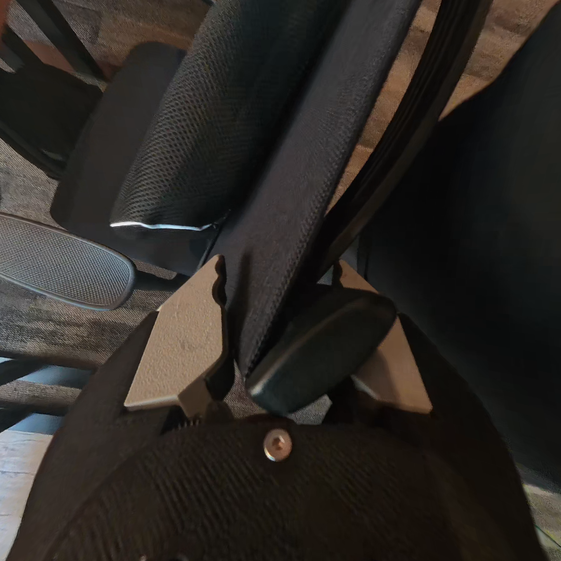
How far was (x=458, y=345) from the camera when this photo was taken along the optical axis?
0.187m

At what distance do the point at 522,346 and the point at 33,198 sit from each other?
144.6cm

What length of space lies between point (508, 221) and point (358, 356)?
0.164 m

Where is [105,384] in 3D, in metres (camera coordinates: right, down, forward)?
(-0.049, 0.029, 0.065)

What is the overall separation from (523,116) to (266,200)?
0.173 meters

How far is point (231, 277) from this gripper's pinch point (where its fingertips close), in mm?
34

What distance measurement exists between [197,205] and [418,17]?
173.3 centimetres

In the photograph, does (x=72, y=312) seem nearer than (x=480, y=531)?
No

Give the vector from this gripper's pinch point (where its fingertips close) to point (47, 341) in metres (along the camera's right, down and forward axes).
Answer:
(-0.931, 0.260, 0.789)

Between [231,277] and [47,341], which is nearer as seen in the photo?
[231,277]

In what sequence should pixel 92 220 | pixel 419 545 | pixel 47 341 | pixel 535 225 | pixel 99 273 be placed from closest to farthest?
1. pixel 419 545
2. pixel 535 225
3. pixel 99 273
4. pixel 92 220
5. pixel 47 341

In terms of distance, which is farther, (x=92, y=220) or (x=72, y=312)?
(x=72, y=312)

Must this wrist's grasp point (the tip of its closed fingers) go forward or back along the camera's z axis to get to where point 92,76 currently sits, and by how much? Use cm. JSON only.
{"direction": "forward", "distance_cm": 81.2}

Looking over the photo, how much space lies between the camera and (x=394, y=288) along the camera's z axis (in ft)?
0.795

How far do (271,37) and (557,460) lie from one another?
1.150 ft

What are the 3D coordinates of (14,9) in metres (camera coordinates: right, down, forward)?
(-1.072, -1.091, 0.948)

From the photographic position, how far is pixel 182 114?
6.65 inches

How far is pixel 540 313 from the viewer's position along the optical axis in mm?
139

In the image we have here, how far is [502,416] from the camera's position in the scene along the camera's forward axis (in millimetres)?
174

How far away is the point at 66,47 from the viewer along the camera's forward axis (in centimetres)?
85.0

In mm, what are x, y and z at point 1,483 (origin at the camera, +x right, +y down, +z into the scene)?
(-1079, 783, 910)

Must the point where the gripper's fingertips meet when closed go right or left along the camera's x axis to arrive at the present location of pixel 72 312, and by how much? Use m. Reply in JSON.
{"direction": "left", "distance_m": 0.843}

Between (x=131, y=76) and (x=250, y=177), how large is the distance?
0.590 m

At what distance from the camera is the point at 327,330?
6.5cm

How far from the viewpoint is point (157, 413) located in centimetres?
5.9

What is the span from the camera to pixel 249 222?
0.554 feet

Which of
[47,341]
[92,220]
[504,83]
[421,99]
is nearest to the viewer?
[421,99]
